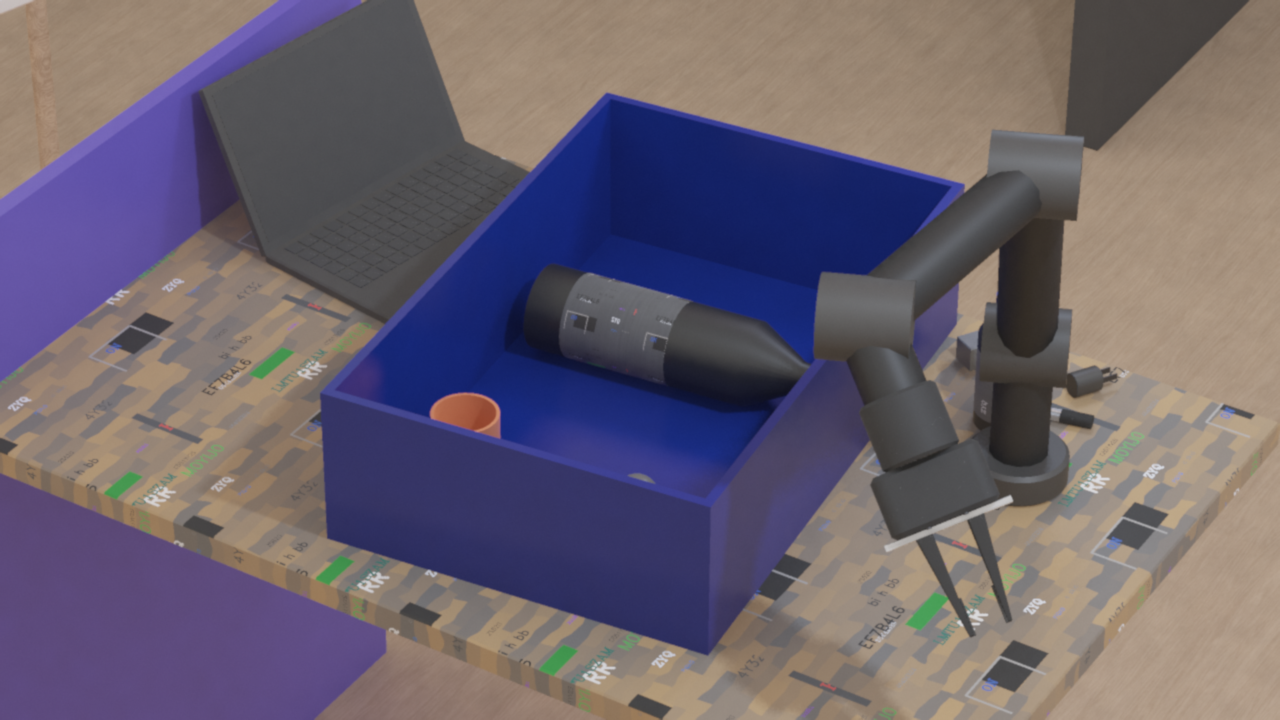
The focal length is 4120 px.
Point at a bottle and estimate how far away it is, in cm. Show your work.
Location: (659, 337)
Opposite edges: (528, 300), (800, 377)
Size in the image = √((800 − 528)² + (377 − 300)²) = 283 px
True size ≈ 28.8 cm
Distance = focal length × true size / size in the image = 4120 × 28.8 / 283 = 419.3 cm
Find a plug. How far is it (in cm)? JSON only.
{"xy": [1072, 418], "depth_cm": 406.8}
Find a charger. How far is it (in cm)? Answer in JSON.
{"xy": [1087, 380], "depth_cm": 410.2}
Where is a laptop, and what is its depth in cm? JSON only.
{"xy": [355, 157], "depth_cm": 438.3}
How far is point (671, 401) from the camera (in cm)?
410.1
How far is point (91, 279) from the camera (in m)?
4.212
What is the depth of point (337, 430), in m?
3.837
